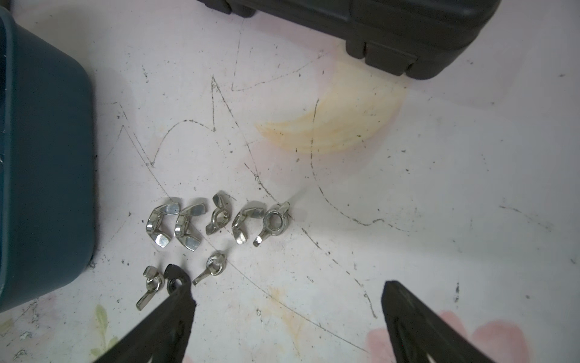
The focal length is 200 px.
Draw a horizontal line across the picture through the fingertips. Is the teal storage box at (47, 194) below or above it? above
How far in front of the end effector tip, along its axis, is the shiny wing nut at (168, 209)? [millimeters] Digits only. 88
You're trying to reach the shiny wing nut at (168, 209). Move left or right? left
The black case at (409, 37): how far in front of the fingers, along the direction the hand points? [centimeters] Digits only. 7.7
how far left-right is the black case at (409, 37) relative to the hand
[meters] right by 0.070
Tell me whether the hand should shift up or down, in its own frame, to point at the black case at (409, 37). up
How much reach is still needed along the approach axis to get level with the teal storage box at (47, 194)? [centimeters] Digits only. 7.2
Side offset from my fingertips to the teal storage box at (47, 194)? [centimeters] left by 18.9
